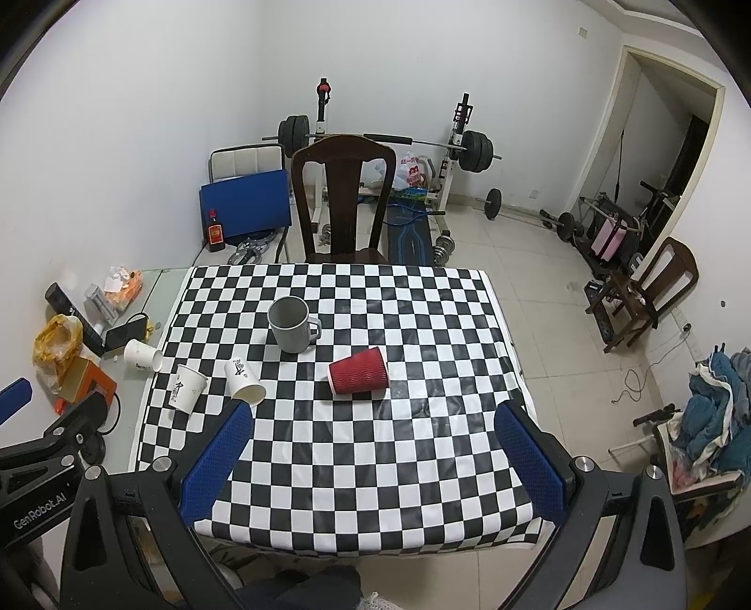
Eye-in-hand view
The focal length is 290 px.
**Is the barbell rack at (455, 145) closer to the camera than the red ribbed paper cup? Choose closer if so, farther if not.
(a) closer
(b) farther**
(b) farther

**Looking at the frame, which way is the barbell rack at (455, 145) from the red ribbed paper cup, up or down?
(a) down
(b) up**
(b) up

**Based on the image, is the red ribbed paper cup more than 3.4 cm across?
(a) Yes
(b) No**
(a) Yes

